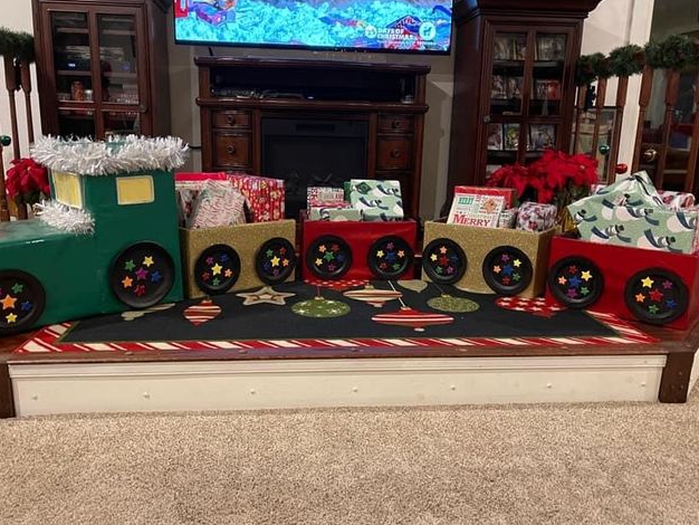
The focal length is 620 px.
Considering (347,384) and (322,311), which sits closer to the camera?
(347,384)

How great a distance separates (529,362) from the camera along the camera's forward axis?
1561 mm

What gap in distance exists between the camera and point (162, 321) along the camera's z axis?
5.58 ft

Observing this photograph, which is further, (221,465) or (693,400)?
(693,400)

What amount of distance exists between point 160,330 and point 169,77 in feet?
7.95

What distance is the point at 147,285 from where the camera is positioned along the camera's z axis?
180 centimetres

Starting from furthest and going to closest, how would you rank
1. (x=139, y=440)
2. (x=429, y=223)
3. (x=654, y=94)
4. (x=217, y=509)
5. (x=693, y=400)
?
(x=654, y=94) → (x=429, y=223) → (x=693, y=400) → (x=139, y=440) → (x=217, y=509)

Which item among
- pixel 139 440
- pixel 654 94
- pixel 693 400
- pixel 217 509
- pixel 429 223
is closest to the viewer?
pixel 217 509

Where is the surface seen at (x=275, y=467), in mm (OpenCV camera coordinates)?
(-155, 427, 1278)

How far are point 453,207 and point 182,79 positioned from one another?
2230mm

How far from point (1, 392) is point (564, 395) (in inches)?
54.5

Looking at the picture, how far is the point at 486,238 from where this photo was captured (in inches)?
79.0

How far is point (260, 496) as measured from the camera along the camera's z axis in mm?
1183

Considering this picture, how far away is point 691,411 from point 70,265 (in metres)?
1.67

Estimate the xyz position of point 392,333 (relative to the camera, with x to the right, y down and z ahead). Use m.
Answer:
(0.11, 0.19, 1.65)

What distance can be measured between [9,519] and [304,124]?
8.62 ft

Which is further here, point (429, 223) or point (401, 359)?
point (429, 223)

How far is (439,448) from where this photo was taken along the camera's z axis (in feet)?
4.48

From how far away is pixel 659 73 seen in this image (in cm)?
438

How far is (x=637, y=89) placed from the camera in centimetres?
394

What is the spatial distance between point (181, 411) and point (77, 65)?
239cm

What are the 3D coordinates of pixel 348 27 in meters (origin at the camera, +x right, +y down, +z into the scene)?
(0.00, -1.32, 3.47)

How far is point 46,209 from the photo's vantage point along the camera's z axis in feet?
5.75
